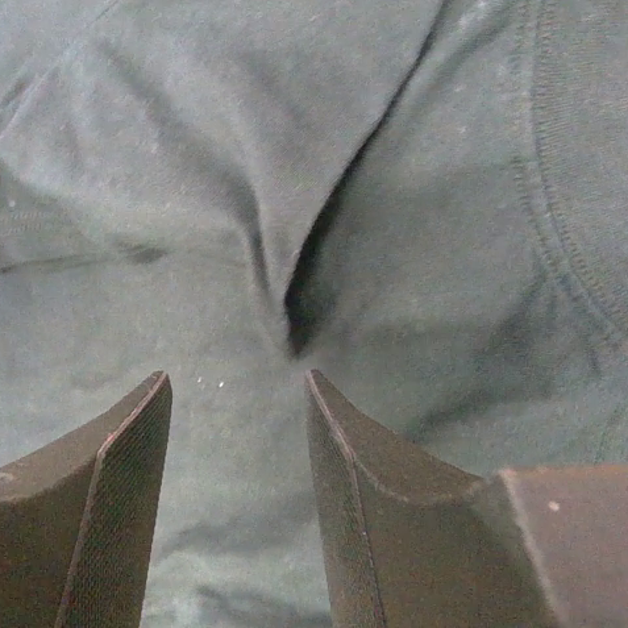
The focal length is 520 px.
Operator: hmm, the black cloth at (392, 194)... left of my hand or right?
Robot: Hmm, right.
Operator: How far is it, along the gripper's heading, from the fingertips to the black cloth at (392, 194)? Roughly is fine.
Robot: It's 6 centimeters.
